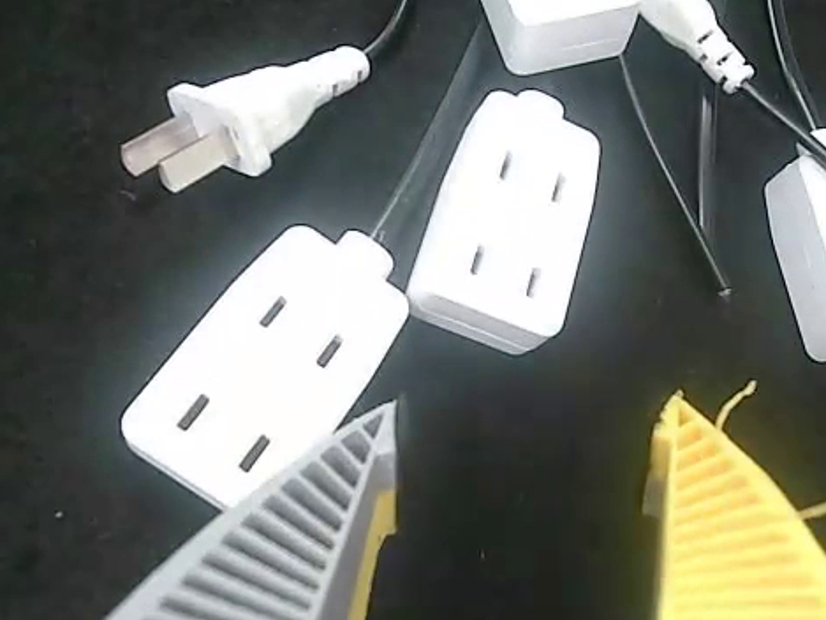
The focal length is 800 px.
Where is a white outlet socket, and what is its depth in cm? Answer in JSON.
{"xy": [291, 342], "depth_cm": 14.0}
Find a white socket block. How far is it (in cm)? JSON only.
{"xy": [492, 280], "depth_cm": 15.2}
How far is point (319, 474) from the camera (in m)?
0.11
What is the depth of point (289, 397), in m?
0.14
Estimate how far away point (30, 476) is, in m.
0.14
